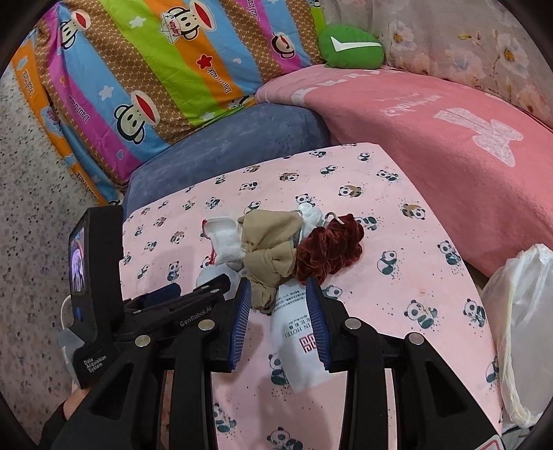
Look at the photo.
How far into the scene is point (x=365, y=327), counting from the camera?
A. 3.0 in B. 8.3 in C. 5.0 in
A.
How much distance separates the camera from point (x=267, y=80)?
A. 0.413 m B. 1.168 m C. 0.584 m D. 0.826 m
D.
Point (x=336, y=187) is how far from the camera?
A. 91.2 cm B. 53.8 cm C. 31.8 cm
C.
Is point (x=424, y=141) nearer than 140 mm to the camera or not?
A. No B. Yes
A.
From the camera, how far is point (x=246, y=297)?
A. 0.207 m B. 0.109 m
B.
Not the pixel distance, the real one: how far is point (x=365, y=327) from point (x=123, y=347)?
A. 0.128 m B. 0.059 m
A.
